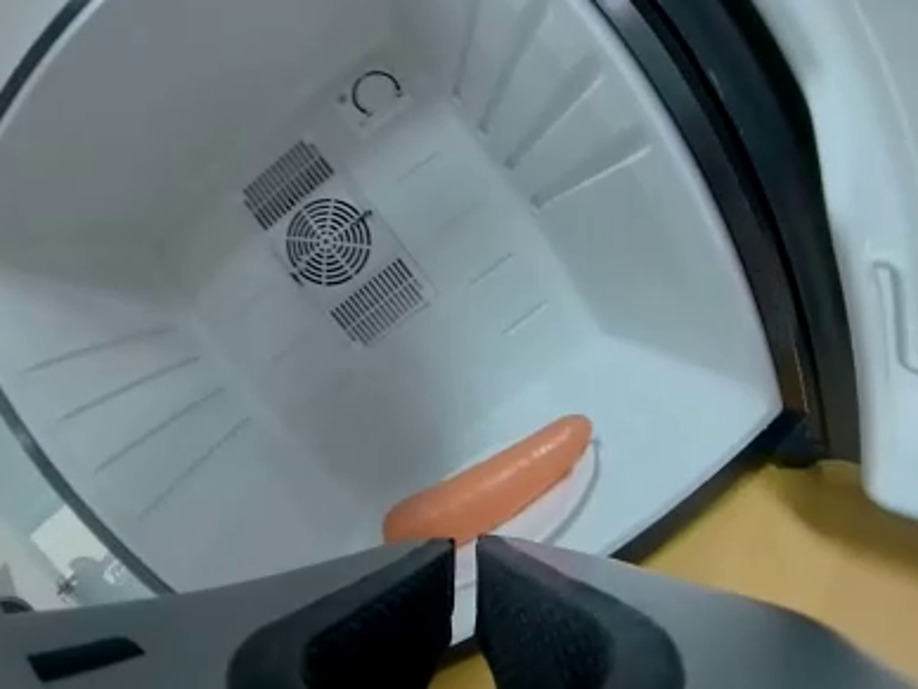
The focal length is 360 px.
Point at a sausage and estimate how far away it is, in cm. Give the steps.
Position in the image: (486, 496)
Endpoints: (480, 465), (507, 518)
Apparent size = √((507 - 480)² + (518 - 465)²) = 59 px
Physical size ≈ 4.2 cm
Distance from the camera = focal length × physical size / apparent size = 360 × 4.2 / 59 = 25.6 cm
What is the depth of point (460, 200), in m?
0.320
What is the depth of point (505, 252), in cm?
33.8
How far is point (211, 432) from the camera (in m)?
0.266
